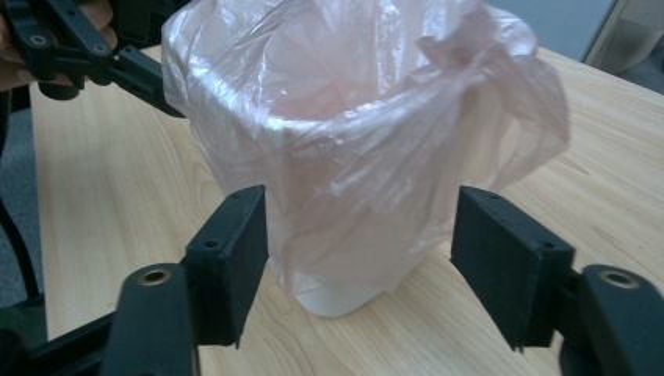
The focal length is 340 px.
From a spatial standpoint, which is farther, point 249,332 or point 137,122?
point 137,122

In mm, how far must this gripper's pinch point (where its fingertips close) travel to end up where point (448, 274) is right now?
150

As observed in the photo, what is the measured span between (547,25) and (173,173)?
1664 millimetres

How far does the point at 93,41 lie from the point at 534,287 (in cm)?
20.0

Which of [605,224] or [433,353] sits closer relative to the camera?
[433,353]

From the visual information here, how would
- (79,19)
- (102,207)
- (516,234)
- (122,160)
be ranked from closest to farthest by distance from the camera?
(516,234)
(79,19)
(102,207)
(122,160)

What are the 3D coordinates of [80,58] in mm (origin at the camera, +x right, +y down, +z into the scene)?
(-118, -61, 159)

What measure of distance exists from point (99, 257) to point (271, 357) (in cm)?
15.2

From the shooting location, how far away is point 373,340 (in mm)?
205

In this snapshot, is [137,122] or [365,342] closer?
[365,342]

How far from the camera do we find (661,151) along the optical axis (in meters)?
0.32

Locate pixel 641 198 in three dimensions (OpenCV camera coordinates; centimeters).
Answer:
(25.6, 0.8, 27.7)

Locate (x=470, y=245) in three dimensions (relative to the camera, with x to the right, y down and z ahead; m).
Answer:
(0.038, 0.015, 0.091)

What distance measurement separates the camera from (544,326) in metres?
0.07

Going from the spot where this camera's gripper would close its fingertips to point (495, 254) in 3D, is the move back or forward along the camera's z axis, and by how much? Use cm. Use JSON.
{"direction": "back", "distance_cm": 3.1}

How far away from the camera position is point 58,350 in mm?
60

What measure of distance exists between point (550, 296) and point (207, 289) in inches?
2.80

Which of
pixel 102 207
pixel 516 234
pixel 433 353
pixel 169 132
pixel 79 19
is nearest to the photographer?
pixel 516 234

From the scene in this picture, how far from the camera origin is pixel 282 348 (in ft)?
0.66

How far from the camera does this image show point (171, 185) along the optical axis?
0.30 meters

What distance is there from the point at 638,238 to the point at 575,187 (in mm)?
57

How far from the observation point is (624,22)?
1.29 m

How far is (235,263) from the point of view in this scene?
0.236ft

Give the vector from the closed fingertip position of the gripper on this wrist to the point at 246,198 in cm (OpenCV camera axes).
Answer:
(-3.2, -0.6, -2.0)

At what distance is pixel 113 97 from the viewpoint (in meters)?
0.40

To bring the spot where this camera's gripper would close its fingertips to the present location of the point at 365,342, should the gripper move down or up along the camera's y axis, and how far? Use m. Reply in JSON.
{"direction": "down", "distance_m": 0.084}

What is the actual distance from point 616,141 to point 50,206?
20.39 inches
